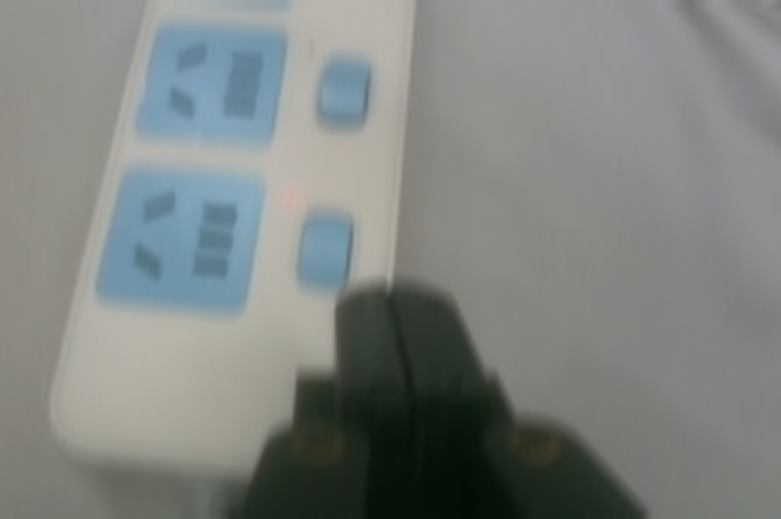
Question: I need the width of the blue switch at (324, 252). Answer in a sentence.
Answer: It's about 11 mm across.

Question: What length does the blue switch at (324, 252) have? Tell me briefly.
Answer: 18 mm end to end.

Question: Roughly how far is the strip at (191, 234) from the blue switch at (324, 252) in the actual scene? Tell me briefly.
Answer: Roughly 31 mm in a straight line.

